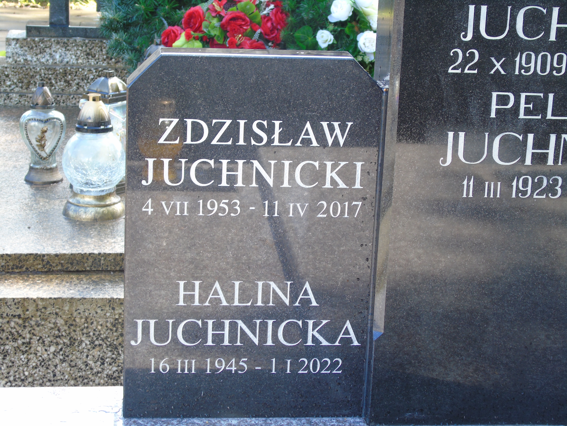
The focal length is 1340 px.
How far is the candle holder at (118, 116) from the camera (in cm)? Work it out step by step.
Endpoints: (118, 77), (116, 192)
Physical span ~ 27.7 cm
Span in pixels = sqrt((118 - 116)**2 + (192 - 77)**2) = 115 px
Depth = focal length * physical span / span in pixels = 1340 * 27.7 / 115 = 322.8 cm
